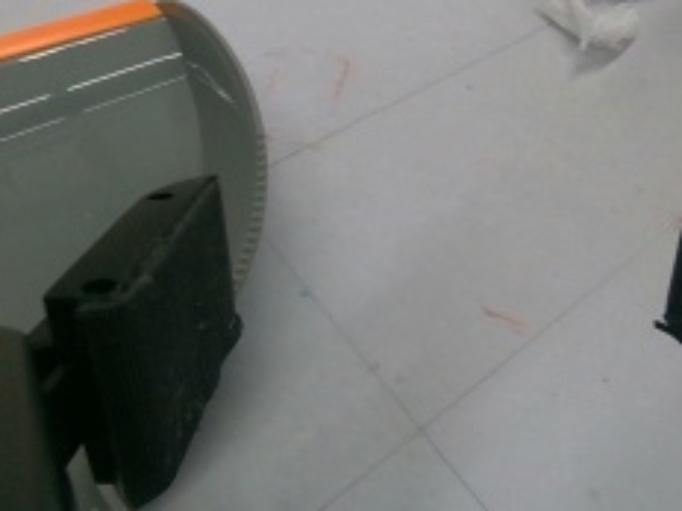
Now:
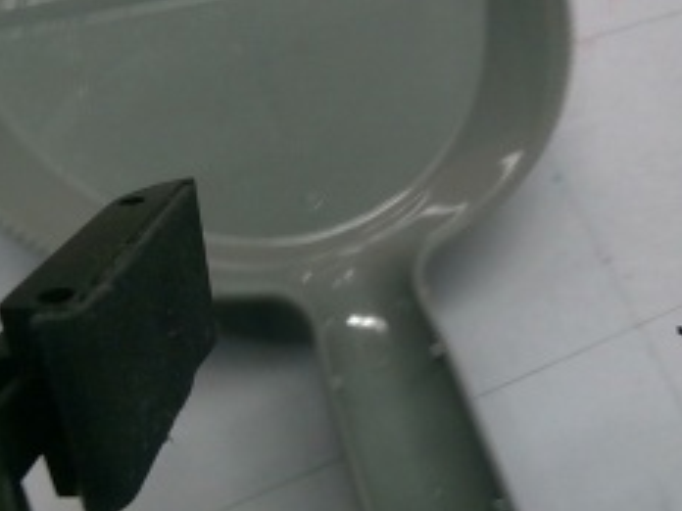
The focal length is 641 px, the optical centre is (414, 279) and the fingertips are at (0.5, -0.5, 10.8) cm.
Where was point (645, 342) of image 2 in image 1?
[431, 446]
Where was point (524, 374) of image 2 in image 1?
out of view
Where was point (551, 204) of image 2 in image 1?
[301, 323]
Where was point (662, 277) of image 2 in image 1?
[437, 371]
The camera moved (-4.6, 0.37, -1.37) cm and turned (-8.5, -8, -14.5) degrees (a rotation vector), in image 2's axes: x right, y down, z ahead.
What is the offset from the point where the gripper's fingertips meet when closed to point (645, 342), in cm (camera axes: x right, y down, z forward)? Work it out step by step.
In image 1: (431, 446)
Lens distortion: small
Corrected for the turn = (431, 446) rotated by (8.5, 8, 14.5) degrees = (489, 360)
Parallax in x = 489 - 645 = -156 px
Pixels from centre = 489 - 414 = 75 px
Depth = (focal length * move right - pixels from centre * move ahead) / parallax = (641 * (-4.6) - 75 * (-1.37)) / (-156) = (-2948.6 - (-102.75)) / (-156) = -2845.85 / (-156) = 18.2 cm
Right of the camera = (x - centre x) * depth / focal length = (645 - 414) * 18.2 / 641 = 6.6 cm
Down from the camera = (y - centre y) * depth / focal length = (342 - 279) * 18.2 / 641 = 1.8 cm
Offset = (right, down, depth) - fingertips = (6.6, 1.8, 18.2) - (0.5, -0.5, 10.8) = (6.1, 2.3, 7.4) cm
Would closing now pinch that exact spot? no
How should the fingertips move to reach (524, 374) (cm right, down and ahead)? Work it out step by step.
In image 1: out of view, so can't triangulate
Estimated depth ≈ 17.4 cm
Right of the camera = (x - centre x) * depth / focal length = (524 - 414) * 17.4 / 641 = 3.0 cm
Down from the camera = (y - centre y) * depth / focal length = (374 - 279) * 17.4 / 641 = 2.6 cm
Offset = (right, down, depth) - fingertips = (3.0, 2.6, 17.4) - (0.5, -0.5, 10.8) = (2.5, 3.1, 6.6) cm
Would closing now pinch that exact spot? no
